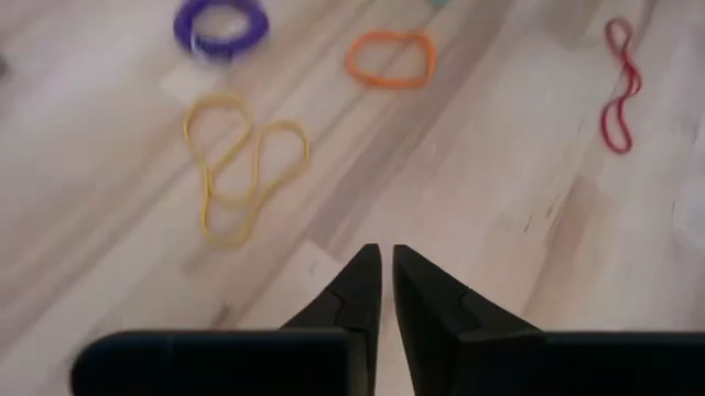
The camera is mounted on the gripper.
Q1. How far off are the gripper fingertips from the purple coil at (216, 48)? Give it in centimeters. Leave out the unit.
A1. 17.4

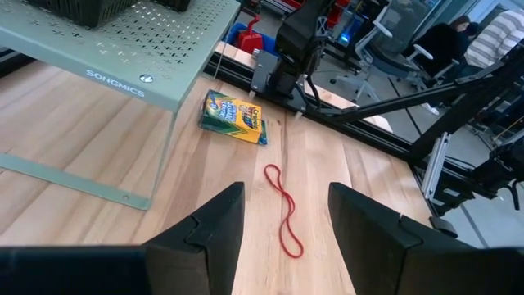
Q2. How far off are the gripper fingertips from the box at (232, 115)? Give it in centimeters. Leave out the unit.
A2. 33.9

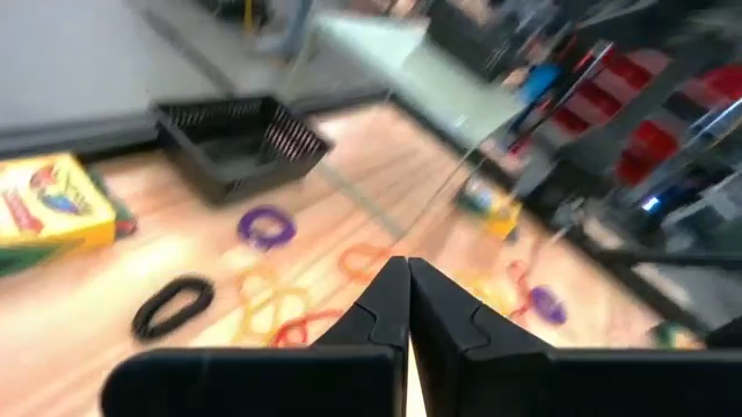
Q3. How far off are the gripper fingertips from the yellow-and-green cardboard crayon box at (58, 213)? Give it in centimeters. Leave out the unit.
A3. 26.3

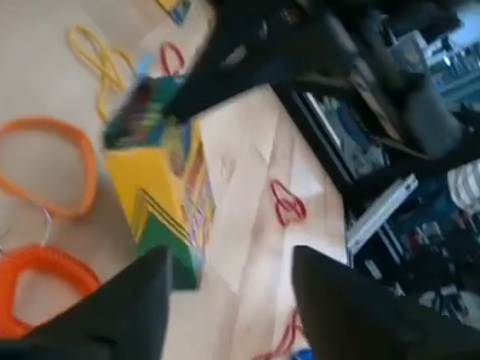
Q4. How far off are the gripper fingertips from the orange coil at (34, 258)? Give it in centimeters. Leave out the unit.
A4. 10.5

